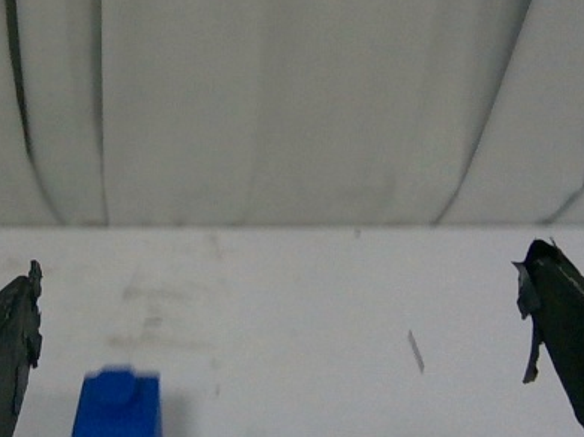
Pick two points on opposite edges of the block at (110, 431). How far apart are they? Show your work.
Actual size ~ 4.6 cm
Opposite edges: (73, 431), (160, 431)
Apparent size = 160 - 73 = 87 px
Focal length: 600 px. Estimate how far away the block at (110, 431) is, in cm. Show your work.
Distance from the camera = focal length * actual size / apparent size = 600 * 4.6 / 87 = 31.7 cm
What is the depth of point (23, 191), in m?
0.57
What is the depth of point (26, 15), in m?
0.46
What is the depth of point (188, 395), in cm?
42.7
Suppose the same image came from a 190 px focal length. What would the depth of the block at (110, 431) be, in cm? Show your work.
Distance from the camera = focal length * actual size / apparent size = 190 * 4.6 / 87 = 10.0 cm
